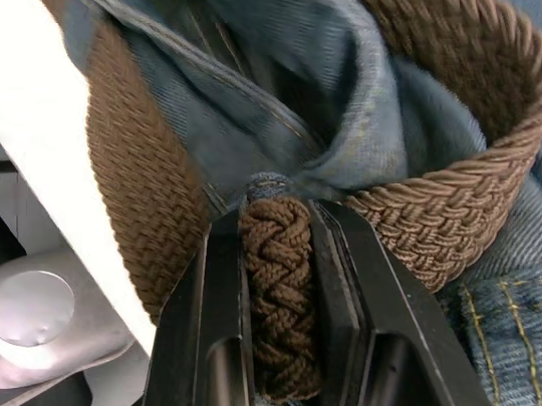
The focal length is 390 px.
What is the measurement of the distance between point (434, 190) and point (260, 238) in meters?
0.040

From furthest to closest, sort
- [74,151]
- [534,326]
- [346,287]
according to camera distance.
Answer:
[74,151]
[534,326]
[346,287]

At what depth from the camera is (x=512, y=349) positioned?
3.32 inches

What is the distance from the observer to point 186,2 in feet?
0.454

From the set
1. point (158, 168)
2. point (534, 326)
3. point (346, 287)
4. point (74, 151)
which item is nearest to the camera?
point (346, 287)

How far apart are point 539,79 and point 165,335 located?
97mm

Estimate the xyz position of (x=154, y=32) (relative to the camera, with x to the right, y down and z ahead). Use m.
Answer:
(-0.040, -0.058, 0.129)

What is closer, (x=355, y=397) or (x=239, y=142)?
(x=355, y=397)

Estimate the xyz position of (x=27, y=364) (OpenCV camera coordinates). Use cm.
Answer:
(-17.2, 11.4, 26.8)

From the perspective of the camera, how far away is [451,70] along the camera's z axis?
0.343 feet

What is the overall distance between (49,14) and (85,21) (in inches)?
1.72

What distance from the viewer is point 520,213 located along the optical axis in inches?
3.89

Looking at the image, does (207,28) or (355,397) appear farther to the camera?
(207,28)

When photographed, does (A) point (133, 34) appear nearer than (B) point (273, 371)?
No

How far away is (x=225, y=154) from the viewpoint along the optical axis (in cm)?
12.3

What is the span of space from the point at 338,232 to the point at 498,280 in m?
0.045

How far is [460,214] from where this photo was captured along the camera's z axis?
3.42 inches

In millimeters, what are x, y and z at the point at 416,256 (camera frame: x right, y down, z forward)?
(32, 12, 88)

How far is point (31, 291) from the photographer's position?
27.5 centimetres

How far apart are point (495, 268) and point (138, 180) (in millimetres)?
95

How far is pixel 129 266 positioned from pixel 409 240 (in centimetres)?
7.2

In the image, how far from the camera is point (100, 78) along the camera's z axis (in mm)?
129

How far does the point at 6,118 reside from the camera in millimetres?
161
